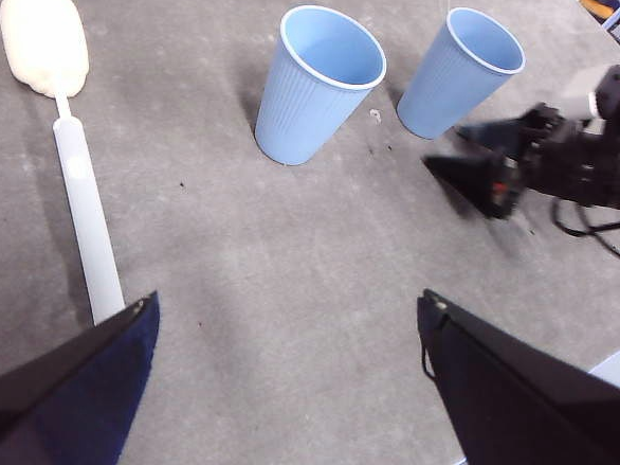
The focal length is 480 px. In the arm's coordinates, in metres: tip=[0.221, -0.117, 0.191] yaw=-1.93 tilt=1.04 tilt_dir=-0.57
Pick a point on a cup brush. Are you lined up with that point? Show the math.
Cup brush: at (75, 170)
Going straight down, the gripper lands at: (181, 443)
Gap right in the picture ~ -0.093 m
Gap up in the picture ~ 0.152 m
Picture right, in the arm's axes = (cos(yaw), sin(yaw)) = (cos(-1.93), sin(-1.93)) = (-0.352, -0.936)
Picture up, in the arm's axes = (-sin(yaw), cos(yaw)) = (0.936, -0.352)
Move = gap right * picture right + gap up * picture up = -0.093 * (-0.352, -0.936) + 0.152 * (0.936, -0.352) = (0.175, 0.034) m
Goal = tip + move = (0.221, -0.117) + (0.175, 0.034) = (0.396, -0.083) m
Distance to move = sqrt(0.175**2 + 0.034**2) = 0.178 m
Lined up (within 0.02 m)? 0.178 >= 0.02, so no
